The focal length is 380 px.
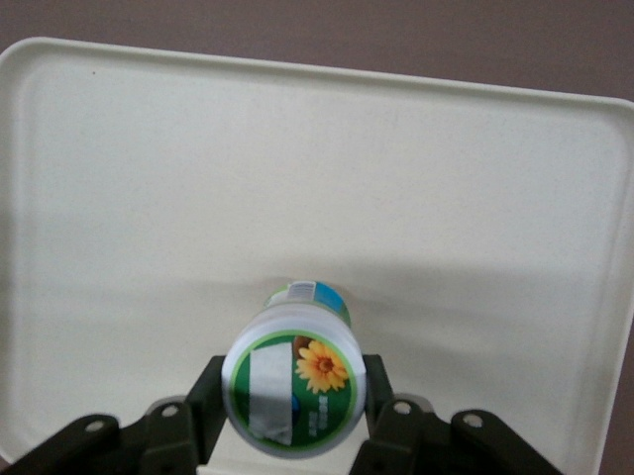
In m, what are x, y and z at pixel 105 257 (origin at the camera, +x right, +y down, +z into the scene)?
(-0.135, 0.012, 0.237)

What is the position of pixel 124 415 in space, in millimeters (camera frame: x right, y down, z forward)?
(-130, 117, 249)

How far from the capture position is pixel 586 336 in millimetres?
232

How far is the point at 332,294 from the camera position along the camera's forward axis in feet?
0.666

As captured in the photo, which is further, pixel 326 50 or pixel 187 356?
pixel 187 356

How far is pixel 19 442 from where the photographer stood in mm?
252

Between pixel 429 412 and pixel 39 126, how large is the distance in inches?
10.38

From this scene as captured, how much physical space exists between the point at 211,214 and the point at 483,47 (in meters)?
0.186

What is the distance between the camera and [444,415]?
0.791 ft

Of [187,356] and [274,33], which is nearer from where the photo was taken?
[274,33]

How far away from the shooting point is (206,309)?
239 millimetres

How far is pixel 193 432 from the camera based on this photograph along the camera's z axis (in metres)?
0.103

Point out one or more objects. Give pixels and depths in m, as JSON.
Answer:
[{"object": "green gum", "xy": [294, 391], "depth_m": 0.135}, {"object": "tray", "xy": [150, 178], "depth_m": 0.231}]

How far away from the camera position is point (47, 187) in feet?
0.766

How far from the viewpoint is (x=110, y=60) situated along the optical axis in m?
0.224

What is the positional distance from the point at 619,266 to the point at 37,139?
0.360m

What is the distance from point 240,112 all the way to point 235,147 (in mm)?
21
